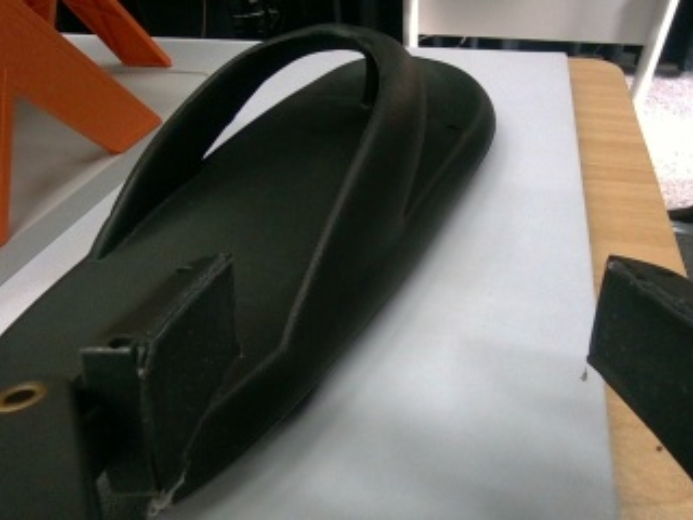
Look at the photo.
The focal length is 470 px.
<question>Which is closer to the camera if you compare the point at column 529, row 198 and the point at column 373, row 427? Tell me briefly.</question>
<answer>The point at column 373, row 427, it seems.</answer>
<question>Camera distance of the point at column 503, row 287? Tell me briefly.</question>
<answer>I'd say 6.8 inches.</answer>
<question>Compute the depth of the point at column 419, row 473 in camera coordinates. Tell me briefly.</question>
<answer>4.9 inches from the camera.</answer>
<question>For the point at column 535, row 76 and the point at column 362, row 102, which is farther from the camera? Tell me briefly.</question>
<answer>The point at column 535, row 76 is the farther one.</answer>
